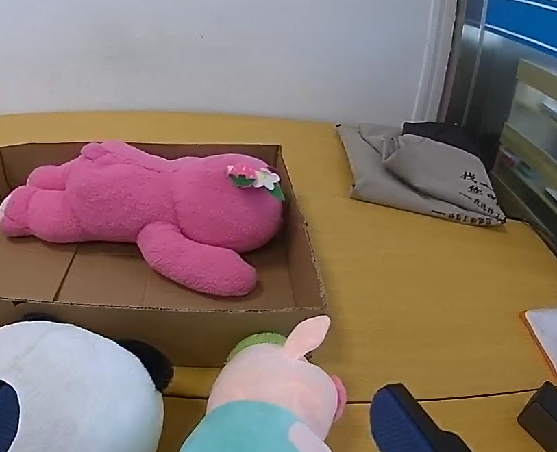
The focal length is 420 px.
Find the pink plush bear. Give the pixel, then the depth in m.
Answer:
[149, 213], 0.462m
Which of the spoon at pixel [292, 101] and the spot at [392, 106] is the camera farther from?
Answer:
can't see any spoon
I want to know how far the white panda plush is from the camera. Use m.
Answer:
0.200
Using depth, how far is the spot at [460, 387] from the shallow cardboard box at pixel [81, 312]? Use m.
Answer:
0.384
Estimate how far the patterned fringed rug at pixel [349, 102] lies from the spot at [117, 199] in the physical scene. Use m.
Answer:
not in view
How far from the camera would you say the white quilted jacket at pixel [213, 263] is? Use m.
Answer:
can't see any white quilted jacket
Find a grey cloth bag and give the pixel.
Answer:
[423, 175]
